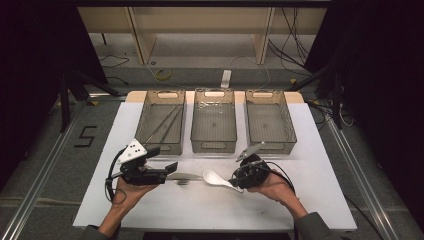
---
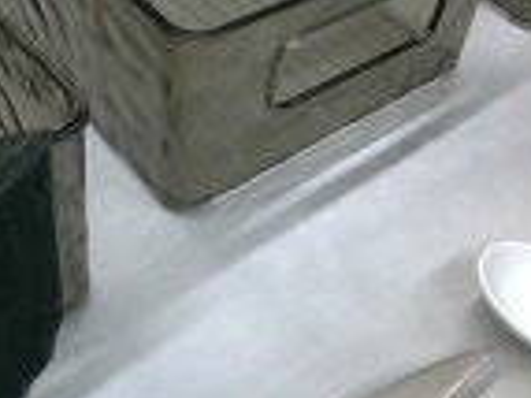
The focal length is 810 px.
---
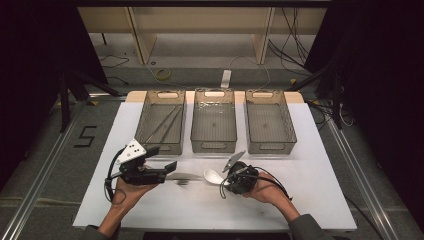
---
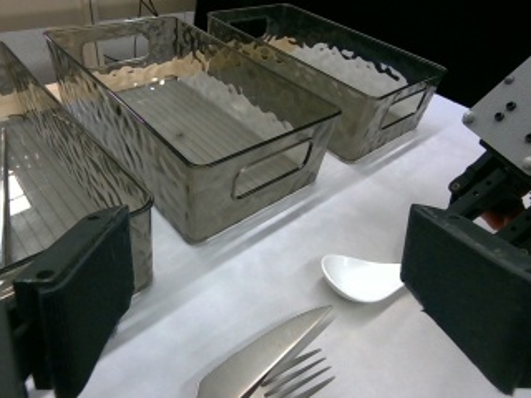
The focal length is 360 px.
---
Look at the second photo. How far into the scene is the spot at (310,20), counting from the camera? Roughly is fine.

around 0.25 m

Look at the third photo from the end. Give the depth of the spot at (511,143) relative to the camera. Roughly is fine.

around 0.32 m

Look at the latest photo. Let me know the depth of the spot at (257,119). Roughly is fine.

around 0.39 m

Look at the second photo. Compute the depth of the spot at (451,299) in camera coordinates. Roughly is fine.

around 0.26 m

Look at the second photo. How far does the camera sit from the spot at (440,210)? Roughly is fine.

around 0.29 m

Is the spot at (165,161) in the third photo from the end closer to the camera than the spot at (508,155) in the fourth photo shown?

no

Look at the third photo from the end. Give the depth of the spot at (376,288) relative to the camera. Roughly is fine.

around 0.26 m

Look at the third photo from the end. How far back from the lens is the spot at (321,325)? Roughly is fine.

around 0.25 m

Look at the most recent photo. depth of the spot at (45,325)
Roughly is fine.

around 0.06 m

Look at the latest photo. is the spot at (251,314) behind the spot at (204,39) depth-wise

no

